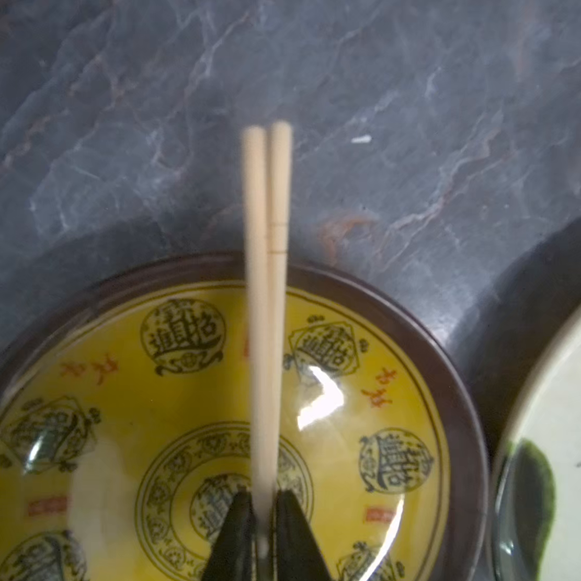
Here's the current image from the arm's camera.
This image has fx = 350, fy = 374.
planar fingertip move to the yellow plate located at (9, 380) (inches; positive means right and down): (-2, -1)
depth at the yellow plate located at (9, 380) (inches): 3
